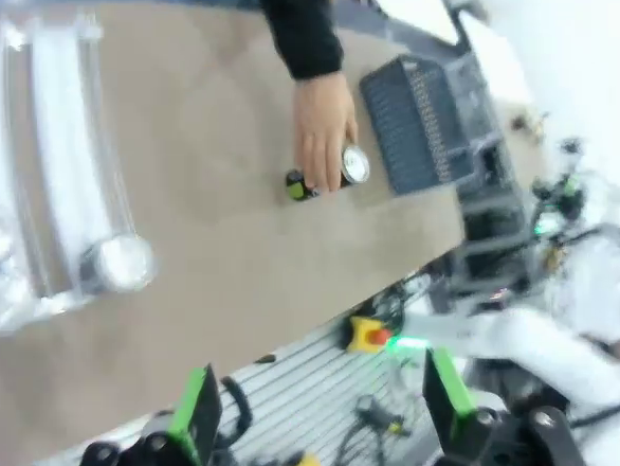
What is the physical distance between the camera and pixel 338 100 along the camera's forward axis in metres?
0.494

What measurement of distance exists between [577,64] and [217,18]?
4398mm

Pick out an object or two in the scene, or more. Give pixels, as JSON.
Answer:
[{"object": "black can", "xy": [297, 185]}]

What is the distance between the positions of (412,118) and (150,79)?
56.7cm

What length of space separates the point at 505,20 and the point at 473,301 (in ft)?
11.144

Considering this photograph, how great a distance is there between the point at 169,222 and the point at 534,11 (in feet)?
15.817

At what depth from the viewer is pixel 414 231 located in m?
0.887

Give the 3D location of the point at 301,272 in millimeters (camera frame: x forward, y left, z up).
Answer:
(634, 15, -66)

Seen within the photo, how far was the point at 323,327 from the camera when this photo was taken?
831mm

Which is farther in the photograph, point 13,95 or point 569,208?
point 569,208

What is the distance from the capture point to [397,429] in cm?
91.8

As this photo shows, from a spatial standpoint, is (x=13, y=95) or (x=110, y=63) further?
(x=110, y=63)

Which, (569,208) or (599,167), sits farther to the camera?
(599,167)

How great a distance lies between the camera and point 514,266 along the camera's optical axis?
2596 mm

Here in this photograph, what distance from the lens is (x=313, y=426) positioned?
76.8 centimetres

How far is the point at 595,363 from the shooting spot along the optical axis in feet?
2.048

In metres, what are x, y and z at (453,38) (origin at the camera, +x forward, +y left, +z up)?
(1.395, -0.596, 0.825)

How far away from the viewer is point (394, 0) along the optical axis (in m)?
1.104
